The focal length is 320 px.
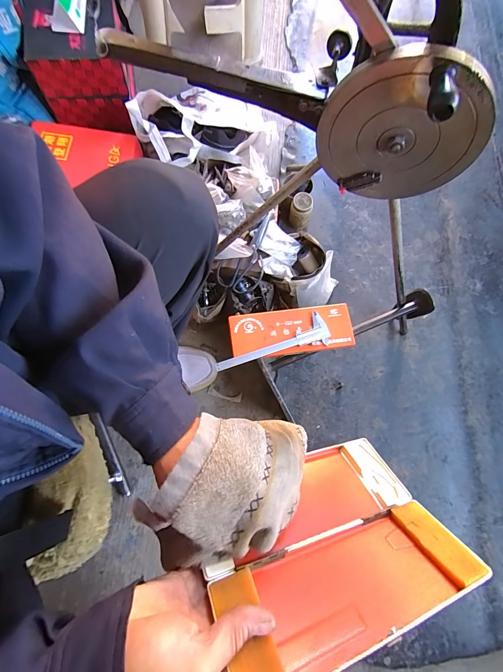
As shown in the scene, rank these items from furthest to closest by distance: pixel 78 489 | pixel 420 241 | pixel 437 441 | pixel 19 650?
pixel 420 241, pixel 437 441, pixel 78 489, pixel 19 650

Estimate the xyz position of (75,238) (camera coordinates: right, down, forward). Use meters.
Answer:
(-0.149, -0.083, 0.266)

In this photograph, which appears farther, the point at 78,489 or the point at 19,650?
the point at 78,489

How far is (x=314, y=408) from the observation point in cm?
70.9

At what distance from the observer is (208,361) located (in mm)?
679

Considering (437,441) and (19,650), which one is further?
(437,441)

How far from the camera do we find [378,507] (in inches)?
14.38

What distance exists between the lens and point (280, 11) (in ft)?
3.124

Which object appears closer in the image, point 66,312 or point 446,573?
point 66,312

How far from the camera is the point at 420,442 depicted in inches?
28.02

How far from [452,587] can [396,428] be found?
0.454m

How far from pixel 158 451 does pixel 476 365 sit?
760 millimetres

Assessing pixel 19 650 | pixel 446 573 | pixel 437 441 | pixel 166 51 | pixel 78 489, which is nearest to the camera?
pixel 19 650

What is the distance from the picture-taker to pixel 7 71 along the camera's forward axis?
0.602 metres

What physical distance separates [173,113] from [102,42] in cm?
45.2

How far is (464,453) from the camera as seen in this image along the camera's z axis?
2.324 feet

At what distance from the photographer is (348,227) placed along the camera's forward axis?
0.790 m

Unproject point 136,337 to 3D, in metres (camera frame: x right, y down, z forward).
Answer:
(-0.098, 0.001, 0.272)

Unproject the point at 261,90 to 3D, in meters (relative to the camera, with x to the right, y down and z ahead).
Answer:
(0.011, -0.273, 0.339)

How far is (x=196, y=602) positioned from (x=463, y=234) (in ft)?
3.020

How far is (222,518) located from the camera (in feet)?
0.913

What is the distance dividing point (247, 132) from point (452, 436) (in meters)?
0.847

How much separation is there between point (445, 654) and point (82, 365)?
2.783 feet
